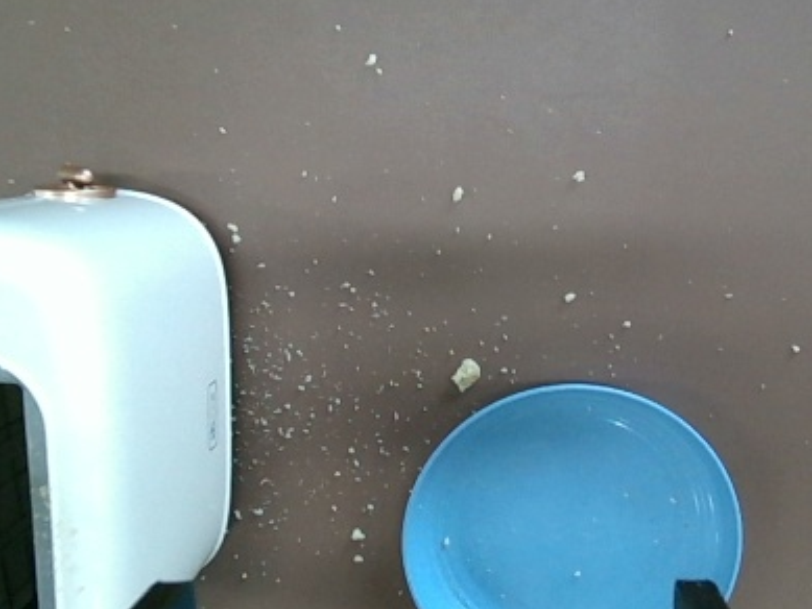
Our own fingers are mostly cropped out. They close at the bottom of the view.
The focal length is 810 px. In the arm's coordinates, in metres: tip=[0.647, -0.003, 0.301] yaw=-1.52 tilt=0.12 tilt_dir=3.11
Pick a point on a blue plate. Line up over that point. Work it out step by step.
Blue plate: at (558, 518)
Going straight down, the gripper lands at: (476, 288)
Offset right in the image ≈ 0.047 m
Offset up in the image ≈ -0.142 m
Image right, in the arm's axes = (cos(yaw), sin(yaw)) = (cos(-1.52), sin(-1.52)) = (0.051, -0.999)
Image up, in the arm's axes = (-sin(yaw), cos(yaw)) = (0.999, 0.051)
Move = offset right · image right + offset up · image up = 0.047 · (0.051, -0.999) + (-0.142) · (0.999, 0.051) = (-0.139, -0.054) m
Target = tip + move = (0.647, -0.003) + (-0.139, -0.054) = (0.508, -0.057) m
Distance to move = √((-0.139)² + (-0.054)²) = 0.149 m
Lined up before moving (within 0.02 m)? 0.149 ≥ 0.02, so no
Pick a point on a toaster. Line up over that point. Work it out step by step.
Toaster: at (49, 324)
Going straight down, the gripper lands at: (476, 288)
Offset right in the image ≈ -0.158 m
Offset up in the image ≈ 0.022 m, ignoring height (the point only appears below the landing spot because of the viewpoint)
Image right, in the arm's axes = (cos(yaw), sin(yaw)) = (cos(-1.52), sin(-1.52)) = (0.051, -0.999)
Image up, in the arm's axes = (-sin(yaw), cos(yaw)) = (0.999, 0.051)
Move = offset right · image right + offset up · image up = -0.158 · (0.051, -0.999) + 0.022 · (0.999, 0.051) = (0.014, 0.159) m
Target = tip + move = (0.647, -0.003) + (0.014, 0.159) = (0.661, 0.156) m
Distance to move = √(0.014² + 0.159²) = 0.160 m
Lined up before moving (within 0.02 m)? 0.160 ≥ 0.02, so no
